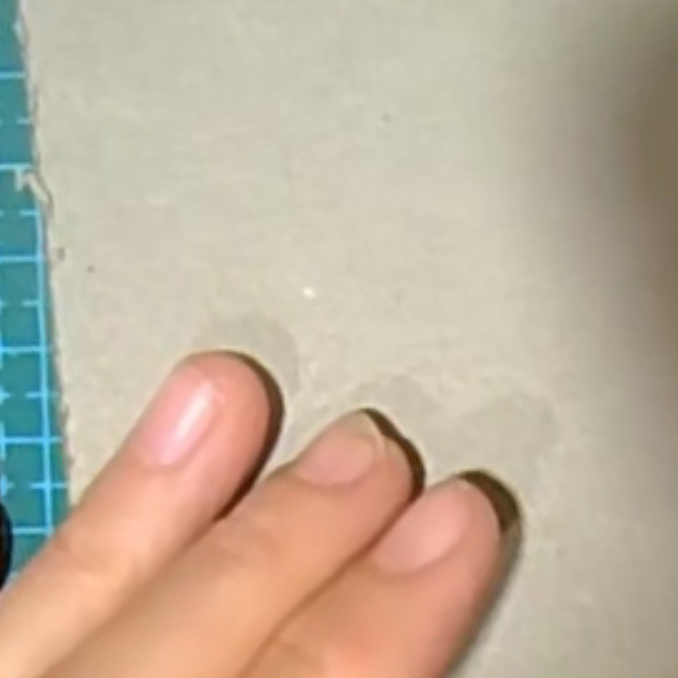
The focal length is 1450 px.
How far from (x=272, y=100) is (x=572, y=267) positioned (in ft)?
0.119

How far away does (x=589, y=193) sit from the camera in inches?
6.05

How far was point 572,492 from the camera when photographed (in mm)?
157

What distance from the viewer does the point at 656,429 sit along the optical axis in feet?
0.512

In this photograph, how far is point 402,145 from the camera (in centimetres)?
15.4

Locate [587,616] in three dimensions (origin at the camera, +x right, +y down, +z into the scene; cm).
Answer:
(2.6, 2.9, 15.8)

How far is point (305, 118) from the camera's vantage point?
0.154 m

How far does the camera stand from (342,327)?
0.157m

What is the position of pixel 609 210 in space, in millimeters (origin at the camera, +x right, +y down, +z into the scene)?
(29, -14, 154)

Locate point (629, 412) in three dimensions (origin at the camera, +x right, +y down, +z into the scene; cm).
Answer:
(3.1, 0.8, 15.6)

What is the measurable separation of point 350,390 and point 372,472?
0.041 feet

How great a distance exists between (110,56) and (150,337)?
1.21 inches

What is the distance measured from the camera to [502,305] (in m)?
0.155

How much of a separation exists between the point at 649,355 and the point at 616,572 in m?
0.023

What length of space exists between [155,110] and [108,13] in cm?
1.2

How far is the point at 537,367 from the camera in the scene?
156 millimetres

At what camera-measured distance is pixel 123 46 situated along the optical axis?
0.154 meters
